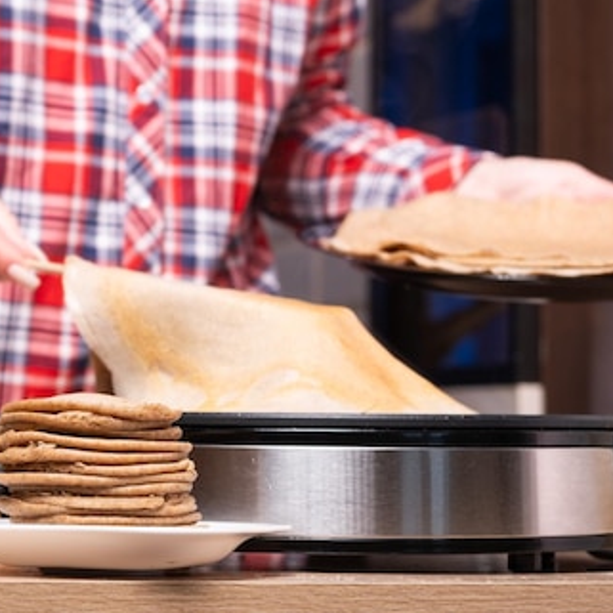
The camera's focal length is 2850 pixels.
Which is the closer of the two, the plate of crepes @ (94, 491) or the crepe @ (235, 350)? The plate of crepes.
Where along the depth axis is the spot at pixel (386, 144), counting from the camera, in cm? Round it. 254cm.
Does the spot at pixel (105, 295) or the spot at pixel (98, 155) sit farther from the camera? The spot at pixel (98, 155).
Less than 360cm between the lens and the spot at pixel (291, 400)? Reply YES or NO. YES.
